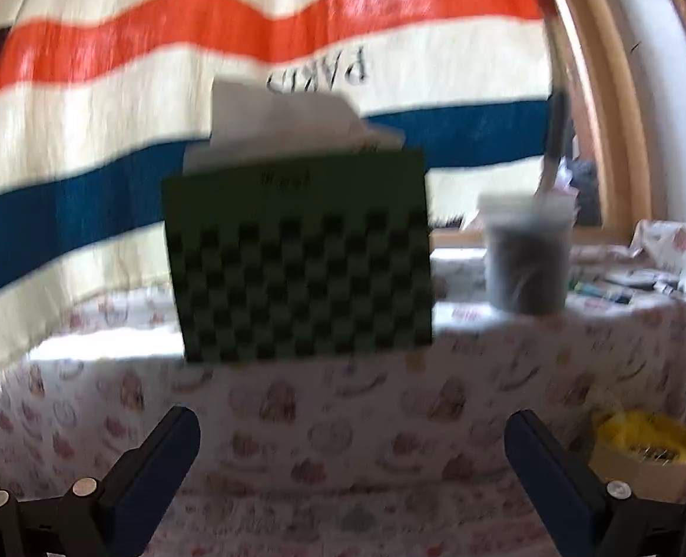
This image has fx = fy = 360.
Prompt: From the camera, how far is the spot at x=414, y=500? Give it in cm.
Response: 25.7 cm

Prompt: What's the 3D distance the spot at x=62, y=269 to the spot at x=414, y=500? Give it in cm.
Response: 34.2 cm

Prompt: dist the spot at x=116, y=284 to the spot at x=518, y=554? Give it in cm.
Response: 36.5 cm

